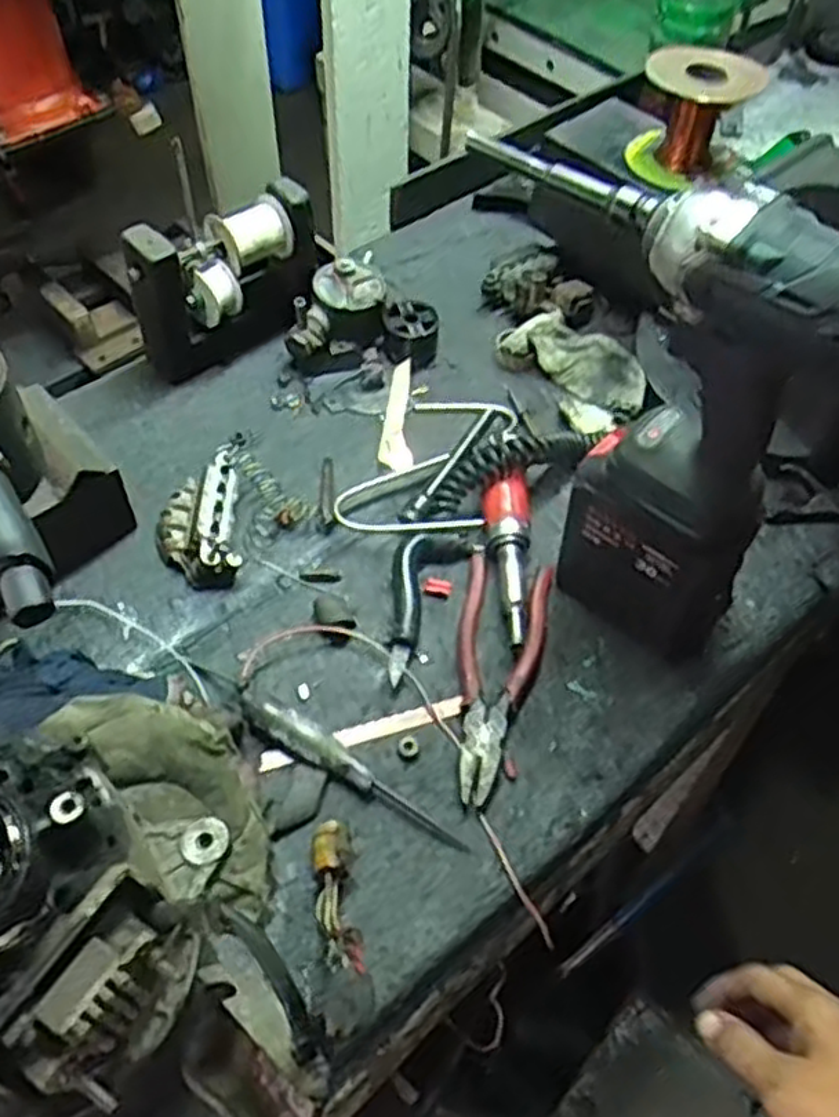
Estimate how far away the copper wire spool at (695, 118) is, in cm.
75.1
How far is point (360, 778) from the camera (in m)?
0.583
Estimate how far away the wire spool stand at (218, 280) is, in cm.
79.6
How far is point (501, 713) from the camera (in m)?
0.635
